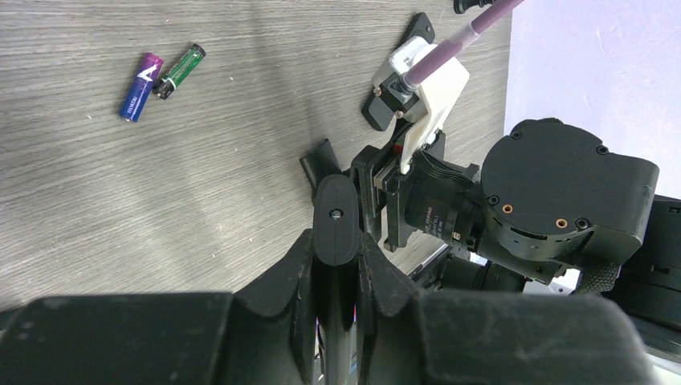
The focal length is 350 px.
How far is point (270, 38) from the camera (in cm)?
27.5
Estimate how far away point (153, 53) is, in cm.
21.7
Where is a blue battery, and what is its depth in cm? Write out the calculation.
Location: (152, 62)
Edges: (127, 120), (155, 55)
Span in the image = √((155 - 127)² + (120 - 55)²) = 71 px
Real span ≈ 4.4 cm
Depth = focal length · real span / span in the image = 350 · 4.4 / 71 = 21.7 cm
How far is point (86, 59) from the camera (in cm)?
19.3
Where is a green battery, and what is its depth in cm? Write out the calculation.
Location: (169, 83)
Edges: (157, 95), (201, 48)
Span in the image = √((201 - 157)² + (95 - 48)²) = 64 px
Real span ≈ 4.3 cm
Depth = focal length · real span / span in the image = 350 · 4.3 / 64 = 23.5 cm
